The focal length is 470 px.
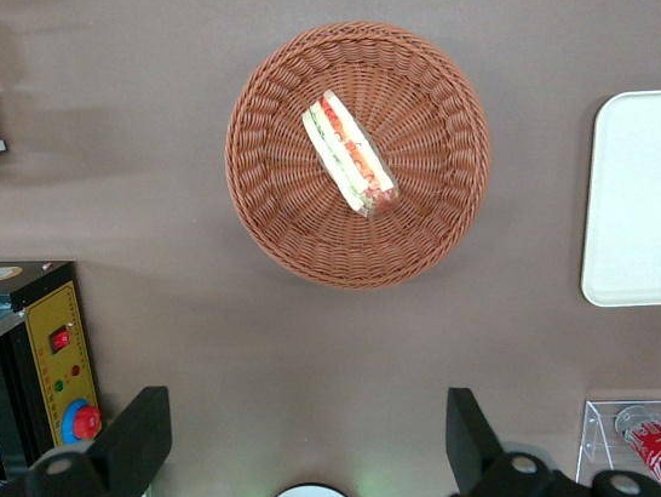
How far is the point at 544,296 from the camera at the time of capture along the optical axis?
604 mm

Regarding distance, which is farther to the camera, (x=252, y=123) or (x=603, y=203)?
(x=603, y=203)

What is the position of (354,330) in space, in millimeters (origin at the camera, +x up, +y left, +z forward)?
(-111, -32, 637)

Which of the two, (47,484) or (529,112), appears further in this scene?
(529,112)

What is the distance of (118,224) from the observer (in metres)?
0.617

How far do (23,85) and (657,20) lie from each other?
2.418 ft

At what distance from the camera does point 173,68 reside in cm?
55.5

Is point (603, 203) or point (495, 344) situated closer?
point (603, 203)

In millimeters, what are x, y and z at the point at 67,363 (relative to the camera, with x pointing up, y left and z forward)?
(-146, 336, 611)

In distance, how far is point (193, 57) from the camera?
549 mm

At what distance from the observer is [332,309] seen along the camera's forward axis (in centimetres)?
63.1

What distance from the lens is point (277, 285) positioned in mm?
626

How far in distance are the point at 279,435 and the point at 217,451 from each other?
0.327 feet

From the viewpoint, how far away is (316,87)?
538 mm

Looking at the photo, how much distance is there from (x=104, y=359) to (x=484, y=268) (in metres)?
0.541

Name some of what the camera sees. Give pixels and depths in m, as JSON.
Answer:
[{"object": "sandwich", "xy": [349, 155], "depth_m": 0.472}, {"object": "round reddish-brown basket", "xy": [271, 189], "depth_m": 0.577}, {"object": "yellow panel", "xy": [47, 358], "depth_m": 0.574}]

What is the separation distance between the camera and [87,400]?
25.77 inches

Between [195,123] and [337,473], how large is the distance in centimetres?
53.8
